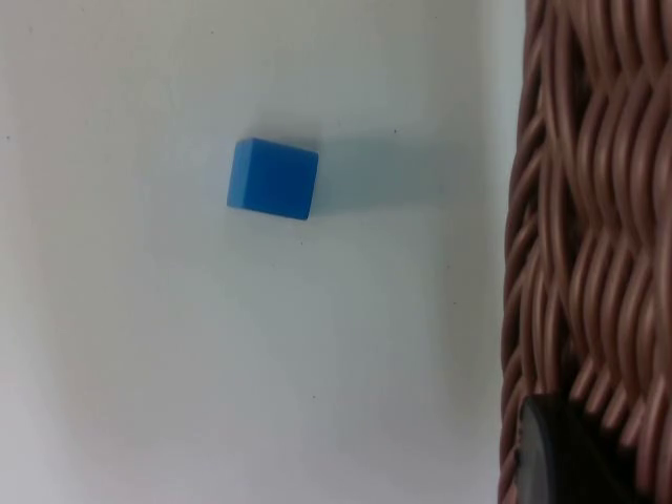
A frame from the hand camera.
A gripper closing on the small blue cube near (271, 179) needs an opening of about 37 millimetres.
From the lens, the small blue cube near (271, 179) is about 263 millimetres away.
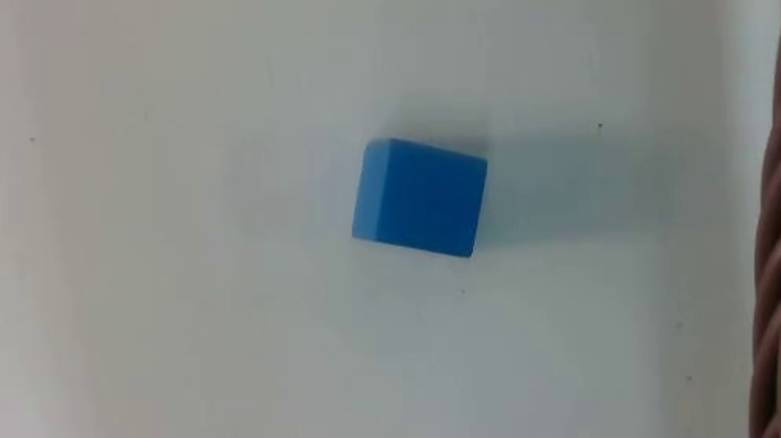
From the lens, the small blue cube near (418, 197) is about 267 millimetres away.
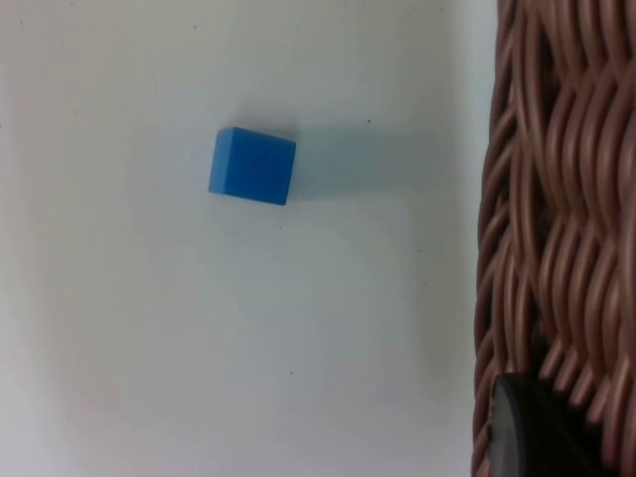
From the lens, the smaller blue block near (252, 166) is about 262 millimetres away.
